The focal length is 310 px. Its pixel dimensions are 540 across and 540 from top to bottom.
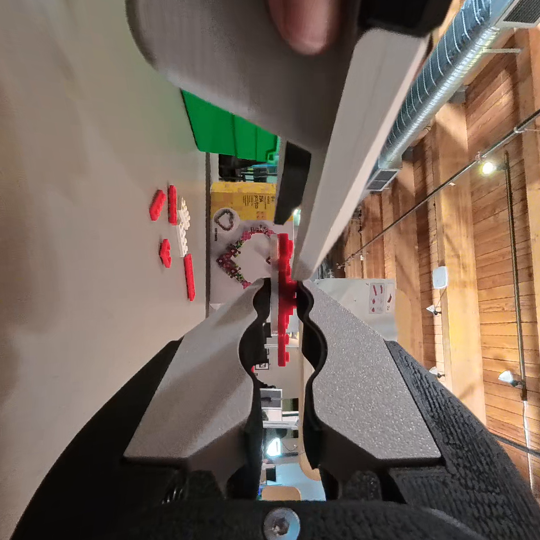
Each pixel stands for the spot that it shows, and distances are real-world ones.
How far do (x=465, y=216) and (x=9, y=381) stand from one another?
436.1cm

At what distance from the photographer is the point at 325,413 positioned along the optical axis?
0.225ft

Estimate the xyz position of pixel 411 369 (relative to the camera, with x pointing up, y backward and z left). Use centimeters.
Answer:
(-2.7, -8.0, -3.9)

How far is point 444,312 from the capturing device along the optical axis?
351.6cm

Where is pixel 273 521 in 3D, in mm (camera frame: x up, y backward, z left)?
(-42, -47, -1)

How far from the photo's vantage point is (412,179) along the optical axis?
5.089 m

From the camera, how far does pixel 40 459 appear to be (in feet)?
0.325

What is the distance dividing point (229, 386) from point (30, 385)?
0.224 ft

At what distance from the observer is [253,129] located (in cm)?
39.2

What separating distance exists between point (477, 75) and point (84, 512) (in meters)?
4.977

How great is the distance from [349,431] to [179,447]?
3.6 centimetres

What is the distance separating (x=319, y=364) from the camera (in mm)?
86

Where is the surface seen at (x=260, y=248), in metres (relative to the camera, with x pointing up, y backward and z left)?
(0.031, -0.531, 0.013)

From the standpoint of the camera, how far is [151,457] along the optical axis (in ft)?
0.201

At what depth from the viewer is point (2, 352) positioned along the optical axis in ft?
0.294

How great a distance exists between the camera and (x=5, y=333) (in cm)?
9.1
